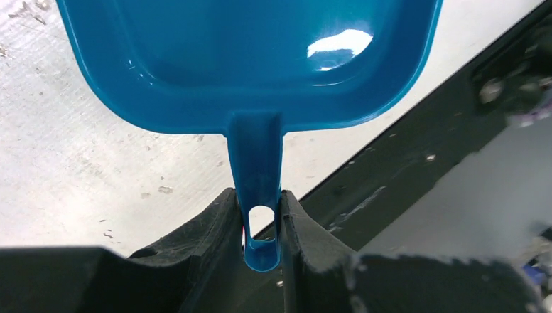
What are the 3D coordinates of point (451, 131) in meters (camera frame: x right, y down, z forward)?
(0.219, -0.031, 0.385)

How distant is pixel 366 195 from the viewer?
1.222 ft

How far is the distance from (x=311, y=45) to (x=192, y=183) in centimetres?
18.6

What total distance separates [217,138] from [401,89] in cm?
18.3

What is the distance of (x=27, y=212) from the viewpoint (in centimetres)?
22.5

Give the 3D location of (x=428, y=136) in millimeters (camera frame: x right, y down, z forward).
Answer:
(184, -23, 373)

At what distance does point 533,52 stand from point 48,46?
0.477 m

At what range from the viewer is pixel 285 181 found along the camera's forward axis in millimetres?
314

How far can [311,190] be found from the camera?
0.337 meters

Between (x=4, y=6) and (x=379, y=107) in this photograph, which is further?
(x=4, y=6)

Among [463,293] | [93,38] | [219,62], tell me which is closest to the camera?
[463,293]

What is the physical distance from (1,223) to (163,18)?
218 mm

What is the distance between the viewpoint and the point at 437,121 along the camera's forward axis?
369 millimetres

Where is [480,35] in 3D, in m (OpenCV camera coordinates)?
(0.225, -0.132, 0.340)

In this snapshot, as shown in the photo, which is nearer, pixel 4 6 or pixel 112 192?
pixel 4 6

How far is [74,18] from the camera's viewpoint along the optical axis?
9.3 cm

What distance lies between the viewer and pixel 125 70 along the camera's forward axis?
0.116 m

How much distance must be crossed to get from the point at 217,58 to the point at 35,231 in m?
0.221

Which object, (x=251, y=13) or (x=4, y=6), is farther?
(x=4, y=6)

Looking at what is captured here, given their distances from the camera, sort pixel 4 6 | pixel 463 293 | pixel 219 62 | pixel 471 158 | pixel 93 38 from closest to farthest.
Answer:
pixel 463 293
pixel 93 38
pixel 219 62
pixel 4 6
pixel 471 158

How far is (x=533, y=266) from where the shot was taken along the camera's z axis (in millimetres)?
676

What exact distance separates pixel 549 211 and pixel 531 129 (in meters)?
0.278

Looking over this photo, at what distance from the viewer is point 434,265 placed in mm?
33
